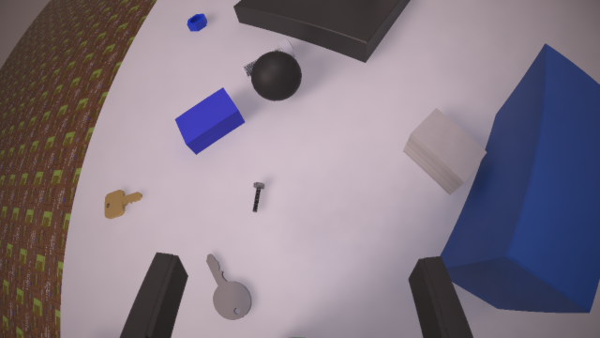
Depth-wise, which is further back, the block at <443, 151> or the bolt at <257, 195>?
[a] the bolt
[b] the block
[a] the bolt
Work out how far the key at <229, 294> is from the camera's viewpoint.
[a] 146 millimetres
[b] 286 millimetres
[a] 146 millimetres
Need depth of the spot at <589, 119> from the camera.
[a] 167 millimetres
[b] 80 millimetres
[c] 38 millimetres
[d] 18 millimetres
[b] 80 millimetres
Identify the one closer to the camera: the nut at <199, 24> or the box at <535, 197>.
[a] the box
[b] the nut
[a] the box
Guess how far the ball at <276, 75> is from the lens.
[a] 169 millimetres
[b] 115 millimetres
[a] 169 millimetres
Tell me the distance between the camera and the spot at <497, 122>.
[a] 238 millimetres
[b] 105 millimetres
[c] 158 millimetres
[c] 158 millimetres
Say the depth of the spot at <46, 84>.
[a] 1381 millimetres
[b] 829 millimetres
[a] 1381 millimetres
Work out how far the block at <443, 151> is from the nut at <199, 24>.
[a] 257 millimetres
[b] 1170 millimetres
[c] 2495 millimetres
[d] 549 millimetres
[a] 257 millimetres
